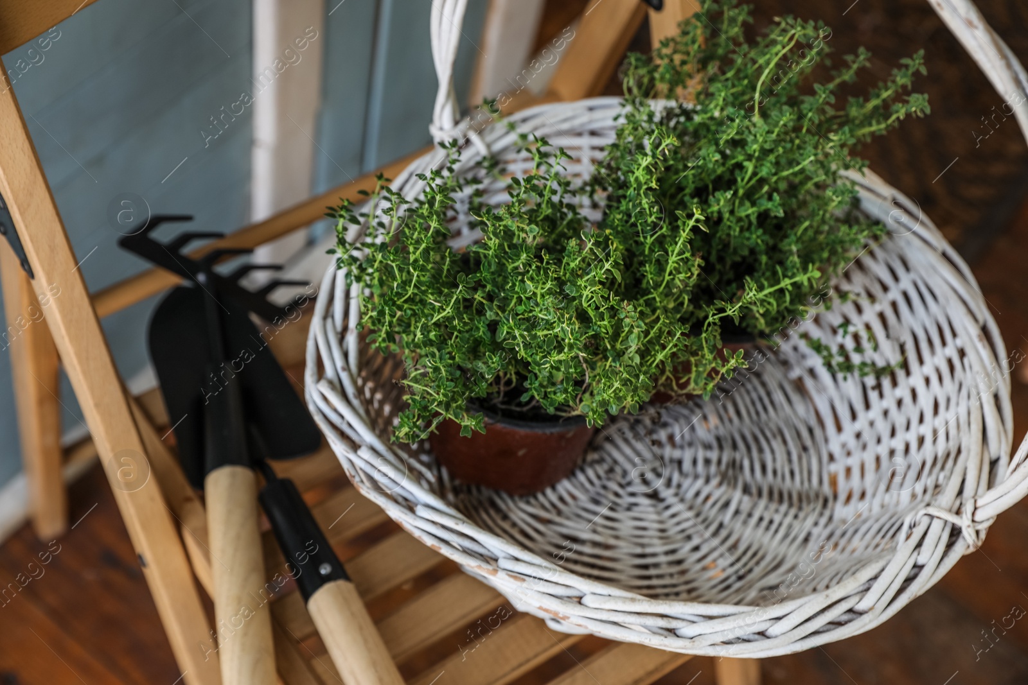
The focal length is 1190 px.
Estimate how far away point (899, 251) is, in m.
0.828
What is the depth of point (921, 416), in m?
0.788
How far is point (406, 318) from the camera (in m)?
0.678
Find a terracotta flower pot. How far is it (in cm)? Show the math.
Location: (513, 452)
Opposite edges: (435, 454), (587, 446)
Span in pixels = sqrt((587 - 435)^2 + (454 - 446)^2) = 152 px
Real span ≈ 9.6 cm
Depth = focal length * real span / span in pixels = 1190 * 9.6 / 152 = 75.2 cm
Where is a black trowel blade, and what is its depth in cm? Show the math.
Location: (200, 385)
Opposite edges: (157, 305), (295, 455)
Span in pixels = sqrt((295 - 157)^2 + (455 - 305)^2) = 204 px
Real span ≈ 14.1 cm
Depth = focal length * real span / span in pixels = 1190 * 14.1 / 204 = 82.2 cm
